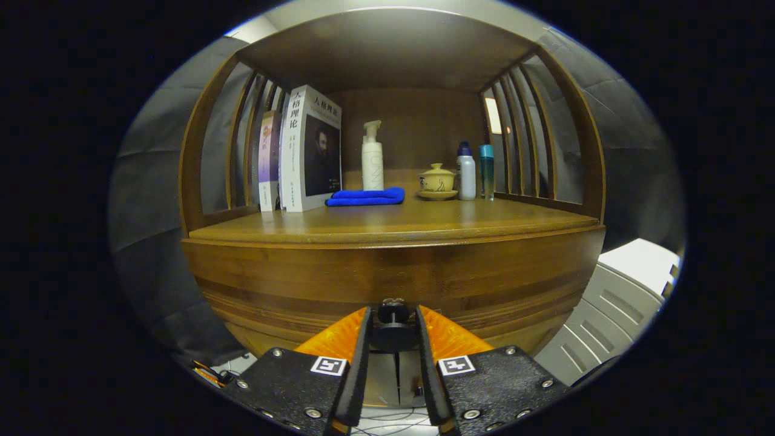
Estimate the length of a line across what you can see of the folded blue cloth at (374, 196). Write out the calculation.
Actual size ≈ 14.1 cm
Endpoints: (327, 200), (404, 195)
Apparent size = √((404 - 327)² + (200 - 195)²) = 77 px
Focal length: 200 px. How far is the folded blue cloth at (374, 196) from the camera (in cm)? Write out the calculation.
Distance from the camera = focal length × actual size / apparent size = 200 × 14.1 / 77 = 36.6 cm
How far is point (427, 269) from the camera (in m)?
0.150
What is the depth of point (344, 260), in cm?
14.8
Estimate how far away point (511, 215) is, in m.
0.199
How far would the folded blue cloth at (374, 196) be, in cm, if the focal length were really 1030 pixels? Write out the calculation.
Distance from the camera = focal length × actual size / apparent size = 1030 × 14.1 / 77 = 188.6 cm
